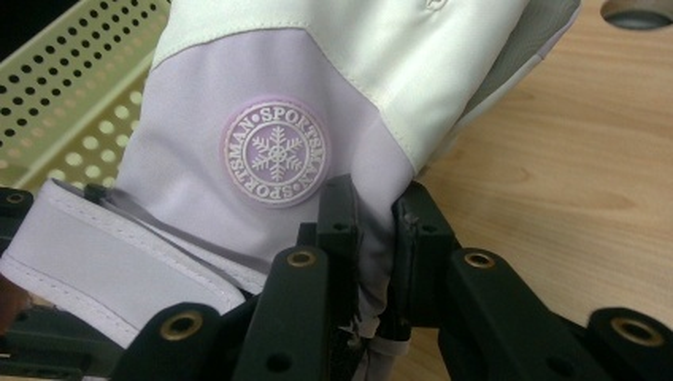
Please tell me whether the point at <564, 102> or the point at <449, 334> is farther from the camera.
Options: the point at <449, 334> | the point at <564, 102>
the point at <564, 102>
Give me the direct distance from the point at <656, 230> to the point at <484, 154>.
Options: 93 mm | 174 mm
93 mm
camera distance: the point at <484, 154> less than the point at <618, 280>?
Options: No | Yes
No
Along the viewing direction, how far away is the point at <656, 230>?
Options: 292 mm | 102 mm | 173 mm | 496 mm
173 mm
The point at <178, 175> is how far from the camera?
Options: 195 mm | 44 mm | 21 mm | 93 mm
93 mm
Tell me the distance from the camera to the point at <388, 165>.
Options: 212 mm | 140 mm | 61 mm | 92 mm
92 mm
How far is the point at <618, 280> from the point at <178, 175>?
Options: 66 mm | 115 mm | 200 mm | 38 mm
200 mm
